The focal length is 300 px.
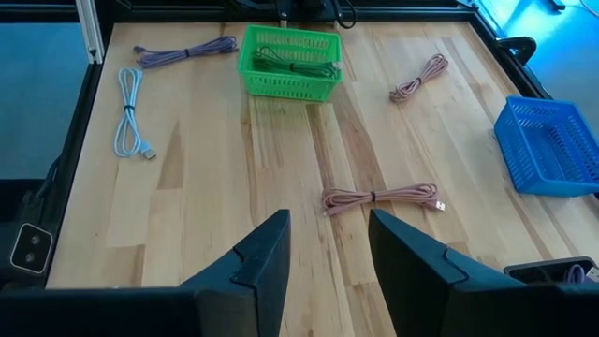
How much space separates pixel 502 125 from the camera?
0.481 meters

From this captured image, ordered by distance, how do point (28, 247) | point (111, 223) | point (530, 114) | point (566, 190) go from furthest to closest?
point (530, 114) → point (566, 190) → point (111, 223) → point (28, 247)

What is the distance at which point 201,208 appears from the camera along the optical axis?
37.8cm

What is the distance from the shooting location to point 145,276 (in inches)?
13.00

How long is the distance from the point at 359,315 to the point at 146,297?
34.2 centimetres

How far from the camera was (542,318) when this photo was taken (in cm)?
3.9

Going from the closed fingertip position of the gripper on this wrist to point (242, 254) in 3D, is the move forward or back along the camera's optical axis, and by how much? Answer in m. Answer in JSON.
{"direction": "back", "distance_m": 0.038}

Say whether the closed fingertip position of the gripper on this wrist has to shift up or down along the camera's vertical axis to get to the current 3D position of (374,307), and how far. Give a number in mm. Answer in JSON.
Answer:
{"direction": "down", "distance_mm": 137}

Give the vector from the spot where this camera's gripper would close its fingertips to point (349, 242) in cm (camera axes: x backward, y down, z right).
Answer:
(-26.6, 7.3, 4.4)

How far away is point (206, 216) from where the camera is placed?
0.373m

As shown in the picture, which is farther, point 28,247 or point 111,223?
point 111,223

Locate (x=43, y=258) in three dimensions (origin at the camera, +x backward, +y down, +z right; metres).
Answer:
(-0.312, 0.093, -0.272)

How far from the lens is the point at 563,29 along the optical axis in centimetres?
233.8

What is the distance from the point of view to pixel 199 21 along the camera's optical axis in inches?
22.40

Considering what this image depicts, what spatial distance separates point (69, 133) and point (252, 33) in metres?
0.305

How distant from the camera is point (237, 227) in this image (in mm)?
370

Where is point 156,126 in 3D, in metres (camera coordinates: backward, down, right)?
(-0.435, -0.061, -0.214)

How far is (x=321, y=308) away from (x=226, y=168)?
0.214 meters

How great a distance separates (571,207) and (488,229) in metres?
0.147

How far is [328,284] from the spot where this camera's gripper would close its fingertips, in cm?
26.4

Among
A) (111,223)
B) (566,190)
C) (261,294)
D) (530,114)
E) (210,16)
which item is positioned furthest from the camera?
(210,16)

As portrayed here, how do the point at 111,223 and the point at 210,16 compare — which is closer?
the point at 111,223

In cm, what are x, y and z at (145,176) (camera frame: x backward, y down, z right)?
(-39.3, 1.0, -20.8)

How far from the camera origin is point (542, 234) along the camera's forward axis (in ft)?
1.343

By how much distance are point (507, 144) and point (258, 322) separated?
1.702 feet

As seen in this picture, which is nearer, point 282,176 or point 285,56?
point 282,176

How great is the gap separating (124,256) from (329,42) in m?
0.426
